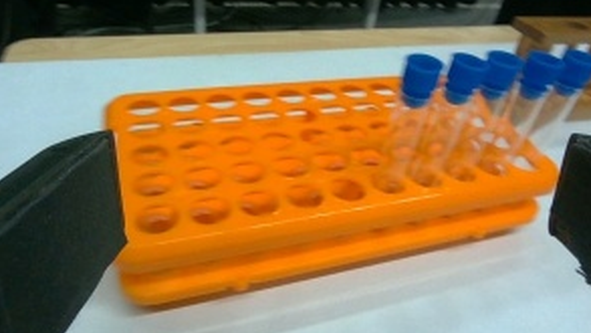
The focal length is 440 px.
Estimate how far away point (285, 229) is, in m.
0.196
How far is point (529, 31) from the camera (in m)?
0.343
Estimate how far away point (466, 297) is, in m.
0.230
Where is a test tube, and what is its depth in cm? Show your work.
Location: (424, 65)
Edges: (391, 119), (425, 128)
Size in pixels = sqrt((425 - 391)**2 + (128 - 119)**2) = 35 px
Real size ~ 1.6 cm
Depth = focal length * real size / size in pixels = 440 * 1.6 / 35 = 20.1 cm
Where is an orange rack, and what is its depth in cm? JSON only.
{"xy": [257, 208], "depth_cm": 20.3}
